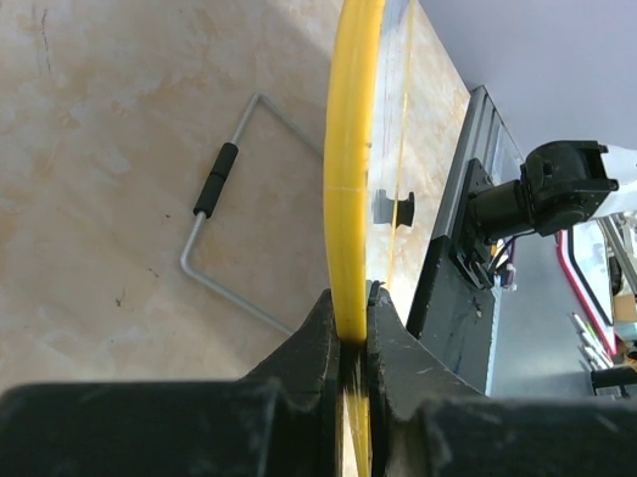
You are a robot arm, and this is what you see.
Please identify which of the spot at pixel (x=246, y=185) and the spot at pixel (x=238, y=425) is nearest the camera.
the spot at pixel (x=238, y=425)

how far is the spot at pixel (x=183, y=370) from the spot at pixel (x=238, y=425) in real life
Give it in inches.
roughly 8.6 inches

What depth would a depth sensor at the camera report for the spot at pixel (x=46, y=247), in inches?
roughly 8.2 inches

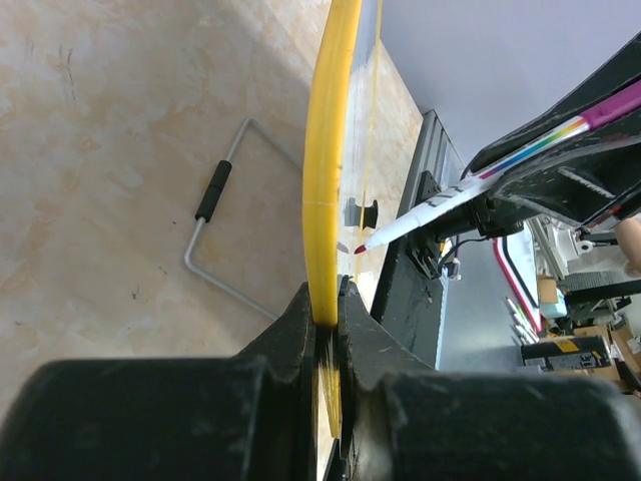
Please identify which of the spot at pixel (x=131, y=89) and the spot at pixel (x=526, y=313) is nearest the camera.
the spot at pixel (x=131, y=89)

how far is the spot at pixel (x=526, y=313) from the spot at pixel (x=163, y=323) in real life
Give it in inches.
roughly 34.7 inches

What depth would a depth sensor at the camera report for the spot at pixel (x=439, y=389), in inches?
roughly 1.2 inches

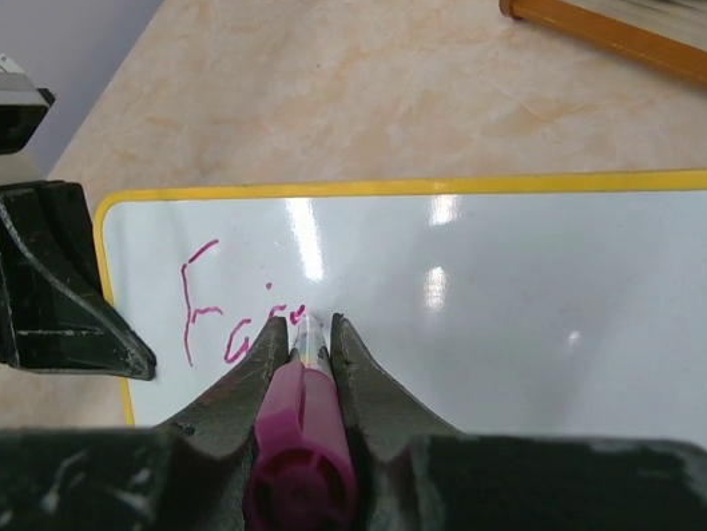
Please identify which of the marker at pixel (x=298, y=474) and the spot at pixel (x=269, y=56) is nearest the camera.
the marker at pixel (x=298, y=474)

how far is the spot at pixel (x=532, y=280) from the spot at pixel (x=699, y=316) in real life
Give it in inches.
roughly 1.9 inches

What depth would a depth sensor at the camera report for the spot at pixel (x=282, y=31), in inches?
roughly 22.3 inches

